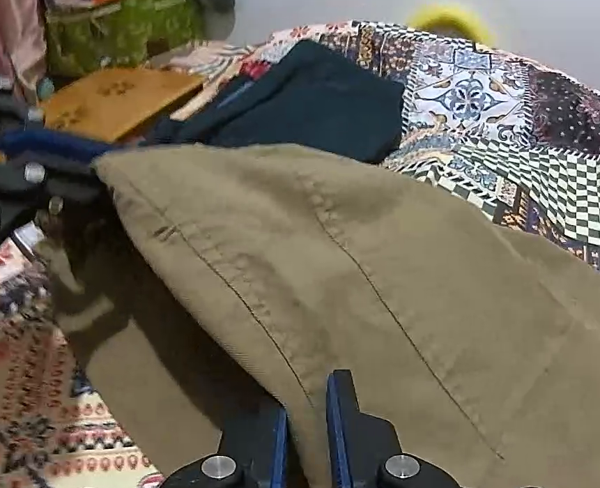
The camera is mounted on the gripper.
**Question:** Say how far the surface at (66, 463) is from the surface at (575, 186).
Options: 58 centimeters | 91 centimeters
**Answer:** 58 centimeters

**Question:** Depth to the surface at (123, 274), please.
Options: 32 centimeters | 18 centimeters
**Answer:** 18 centimeters

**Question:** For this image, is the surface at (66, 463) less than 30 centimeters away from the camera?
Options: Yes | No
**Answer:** Yes

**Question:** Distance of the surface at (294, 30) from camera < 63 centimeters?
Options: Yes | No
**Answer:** No

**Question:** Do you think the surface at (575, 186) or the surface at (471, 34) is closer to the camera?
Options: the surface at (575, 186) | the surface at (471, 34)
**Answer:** the surface at (575, 186)

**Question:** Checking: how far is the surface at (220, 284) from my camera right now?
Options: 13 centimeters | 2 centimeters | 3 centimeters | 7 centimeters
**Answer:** 13 centimeters

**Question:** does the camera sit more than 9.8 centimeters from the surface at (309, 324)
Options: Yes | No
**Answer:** Yes

